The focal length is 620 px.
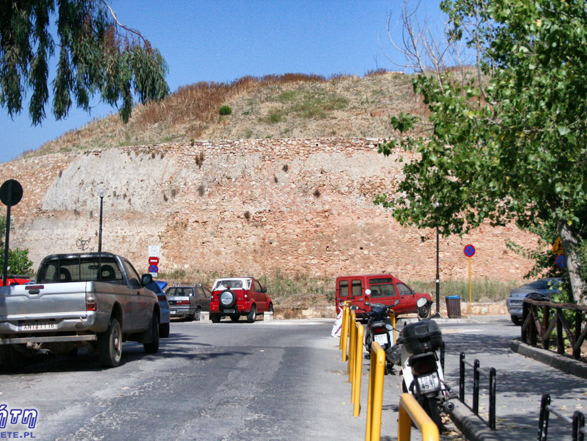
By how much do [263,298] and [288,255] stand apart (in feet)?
40.7

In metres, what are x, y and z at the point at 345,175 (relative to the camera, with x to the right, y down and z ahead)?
(3.38, -2.95, 41.08)

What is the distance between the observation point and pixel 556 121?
8.04 meters

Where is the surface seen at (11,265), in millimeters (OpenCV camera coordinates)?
(-15162, 2414, 33224)

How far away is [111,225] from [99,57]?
32606 millimetres

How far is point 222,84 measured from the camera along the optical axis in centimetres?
5900

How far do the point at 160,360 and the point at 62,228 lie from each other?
35555mm

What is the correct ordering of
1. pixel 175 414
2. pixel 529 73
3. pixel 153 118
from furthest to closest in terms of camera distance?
pixel 153 118 > pixel 529 73 > pixel 175 414

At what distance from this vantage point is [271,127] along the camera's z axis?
48380 mm

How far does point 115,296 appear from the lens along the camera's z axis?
10564 millimetres

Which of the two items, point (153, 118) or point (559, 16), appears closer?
point (559, 16)

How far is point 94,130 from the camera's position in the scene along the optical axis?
2191 inches

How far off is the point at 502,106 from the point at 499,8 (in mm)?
1777

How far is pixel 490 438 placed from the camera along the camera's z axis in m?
5.87

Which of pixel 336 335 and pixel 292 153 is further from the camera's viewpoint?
pixel 292 153

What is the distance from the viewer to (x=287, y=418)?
6953 millimetres

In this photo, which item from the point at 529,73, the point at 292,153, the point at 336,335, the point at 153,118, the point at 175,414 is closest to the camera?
the point at 175,414

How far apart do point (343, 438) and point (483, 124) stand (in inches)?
245

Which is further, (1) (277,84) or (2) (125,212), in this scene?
(1) (277,84)

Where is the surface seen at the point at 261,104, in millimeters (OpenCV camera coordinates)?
(-2801, -9991, 53860)

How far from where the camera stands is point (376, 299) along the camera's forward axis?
23899mm

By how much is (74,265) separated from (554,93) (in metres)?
8.81

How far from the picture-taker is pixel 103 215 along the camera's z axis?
43358 millimetres
